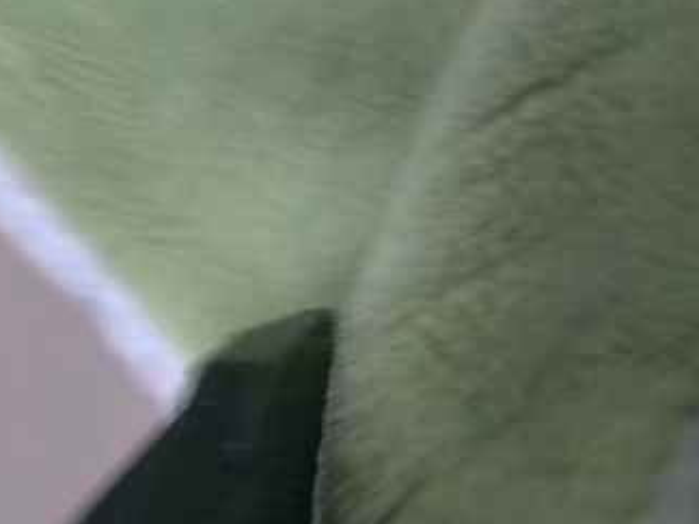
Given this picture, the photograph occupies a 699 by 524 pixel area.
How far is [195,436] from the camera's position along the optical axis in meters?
0.073

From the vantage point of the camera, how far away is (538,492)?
0.081 meters

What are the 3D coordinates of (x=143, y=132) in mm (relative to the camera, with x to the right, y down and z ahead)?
(-26, -17, 115)

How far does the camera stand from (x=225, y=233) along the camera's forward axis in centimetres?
10.7

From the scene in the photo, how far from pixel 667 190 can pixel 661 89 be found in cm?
1.1

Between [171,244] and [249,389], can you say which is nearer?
[249,389]

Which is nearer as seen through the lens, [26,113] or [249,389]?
[249,389]

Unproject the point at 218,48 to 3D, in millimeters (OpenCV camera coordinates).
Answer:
(-17, -28, 114)

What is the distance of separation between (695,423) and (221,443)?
48 mm

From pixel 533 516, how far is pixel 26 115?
0.085 metres

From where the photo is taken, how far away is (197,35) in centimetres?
11.5

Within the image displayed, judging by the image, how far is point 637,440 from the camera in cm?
8.3

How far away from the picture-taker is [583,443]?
0.271 feet

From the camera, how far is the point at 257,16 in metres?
0.113

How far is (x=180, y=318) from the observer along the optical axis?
10.5cm

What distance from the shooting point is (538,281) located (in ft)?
0.279

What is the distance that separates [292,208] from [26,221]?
4.1 centimetres

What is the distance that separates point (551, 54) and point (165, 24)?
2.15 inches

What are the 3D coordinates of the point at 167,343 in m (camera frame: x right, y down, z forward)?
(-0.022, 0.010, 0.105)
